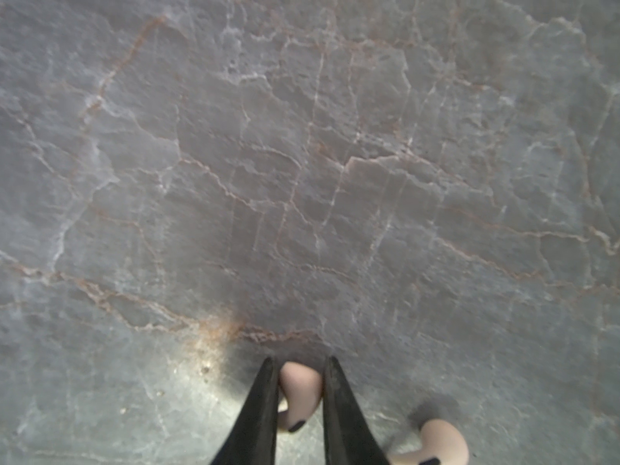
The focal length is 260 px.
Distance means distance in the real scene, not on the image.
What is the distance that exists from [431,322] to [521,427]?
2.25 inches

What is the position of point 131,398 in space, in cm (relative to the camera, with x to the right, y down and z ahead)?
(-6.8, 5.9, 9.8)

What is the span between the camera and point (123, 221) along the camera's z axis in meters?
0.09

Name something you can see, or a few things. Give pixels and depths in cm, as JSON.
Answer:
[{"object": "pink earbud", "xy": [301, 388], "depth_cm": 9.3}]

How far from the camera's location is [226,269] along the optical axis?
3.71 inches

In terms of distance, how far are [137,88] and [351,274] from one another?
0.10m

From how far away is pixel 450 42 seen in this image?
0.09 m

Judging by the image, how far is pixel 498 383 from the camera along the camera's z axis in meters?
0.11

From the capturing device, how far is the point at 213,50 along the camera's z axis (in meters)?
0.09

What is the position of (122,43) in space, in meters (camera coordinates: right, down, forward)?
(-0.063, -0.059, 0.082)

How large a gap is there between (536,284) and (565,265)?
1.3 centimetres

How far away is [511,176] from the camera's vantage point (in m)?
0.10

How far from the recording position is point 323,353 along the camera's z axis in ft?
0.33

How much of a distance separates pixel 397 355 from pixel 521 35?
11.5 cm

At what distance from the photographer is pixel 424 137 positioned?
93 millimetres
